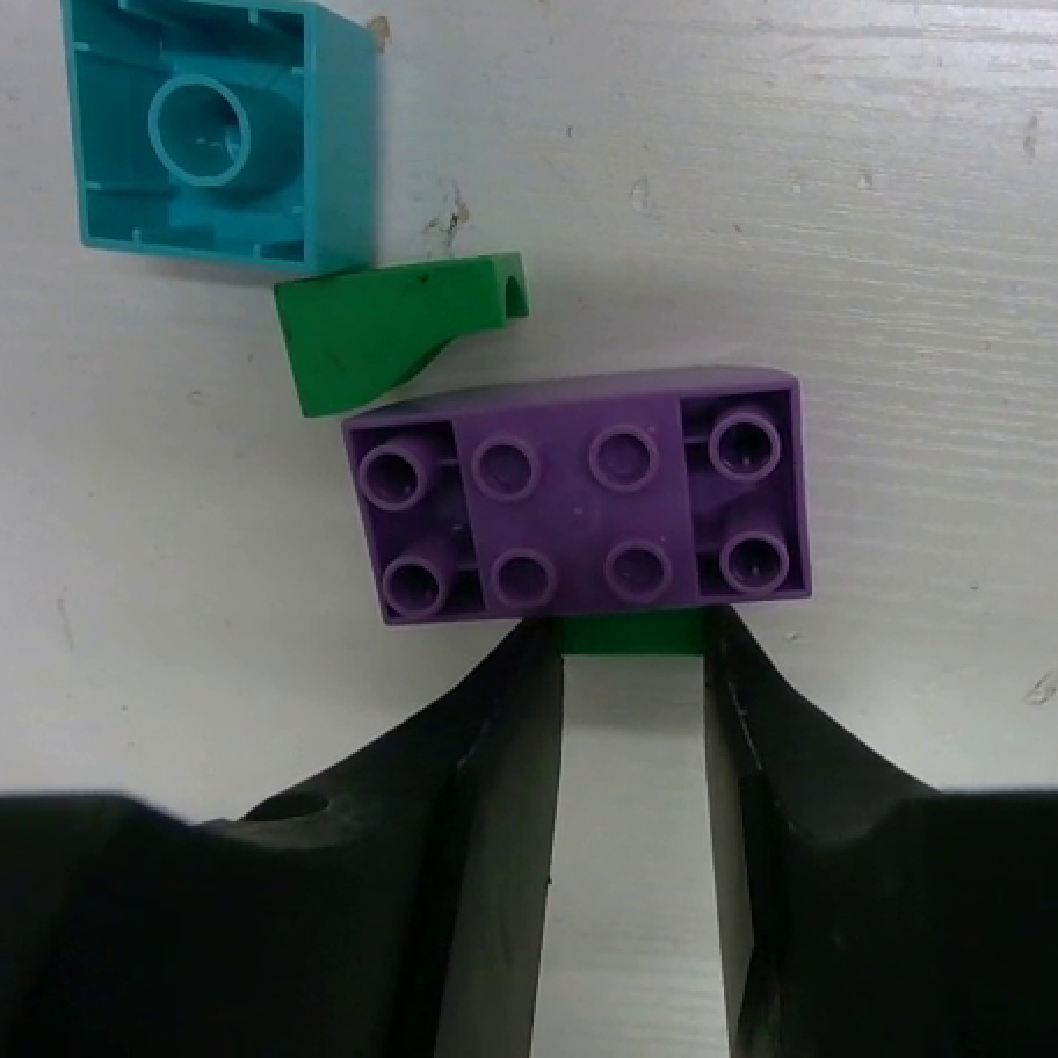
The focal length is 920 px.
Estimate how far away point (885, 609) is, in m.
0.149
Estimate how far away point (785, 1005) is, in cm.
6.4
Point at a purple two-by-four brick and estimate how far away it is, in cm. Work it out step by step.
Location: (620, 490)
Edges: (362, 513), (802, 478)
Apparent size = sqrt((802 - 362)^2 + (513 - 478)^2) = 441 px
Real size: about 6.2 cm
Depth = focal length * real size / apparent size = 920 * 6.2 / 441 = 12.9 cm
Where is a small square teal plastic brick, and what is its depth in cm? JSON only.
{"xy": [223, 107], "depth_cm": 11.8}
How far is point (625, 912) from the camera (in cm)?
17.3
